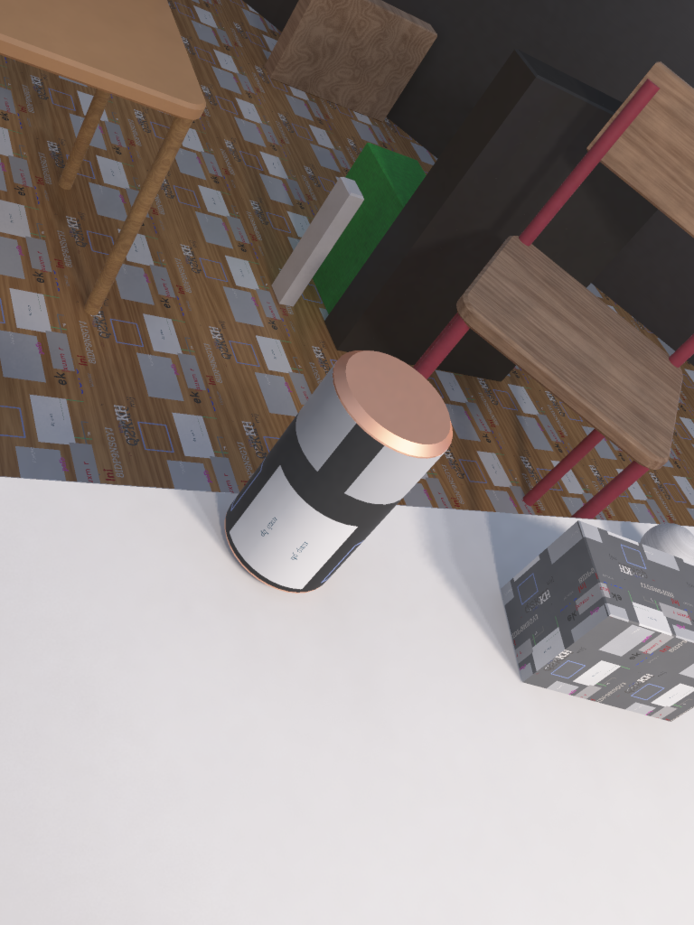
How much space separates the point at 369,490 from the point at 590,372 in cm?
124.6

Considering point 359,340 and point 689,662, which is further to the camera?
point 359,340

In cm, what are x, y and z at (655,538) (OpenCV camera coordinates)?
(22.2, 5.5, 67.1)

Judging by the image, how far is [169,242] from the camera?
2015 mm

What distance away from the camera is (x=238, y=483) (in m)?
1.644

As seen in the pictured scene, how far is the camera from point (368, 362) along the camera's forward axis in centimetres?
43.7

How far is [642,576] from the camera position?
0.536 m

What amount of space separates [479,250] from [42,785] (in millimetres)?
1768

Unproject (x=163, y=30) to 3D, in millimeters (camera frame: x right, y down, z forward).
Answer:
(-310, -729, 1568)

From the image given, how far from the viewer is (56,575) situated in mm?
419

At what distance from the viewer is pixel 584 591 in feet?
1.695

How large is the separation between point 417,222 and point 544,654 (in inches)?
58.76

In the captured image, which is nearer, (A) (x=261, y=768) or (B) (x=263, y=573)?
(A) (x=261, y=768)

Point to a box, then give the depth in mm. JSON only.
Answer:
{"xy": [606, 622], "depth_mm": 499}

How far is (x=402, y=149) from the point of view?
10.153ft

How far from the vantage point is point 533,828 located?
47.2cm

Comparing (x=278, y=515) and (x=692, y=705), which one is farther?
(x=692, y=705)

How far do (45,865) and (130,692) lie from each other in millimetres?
81
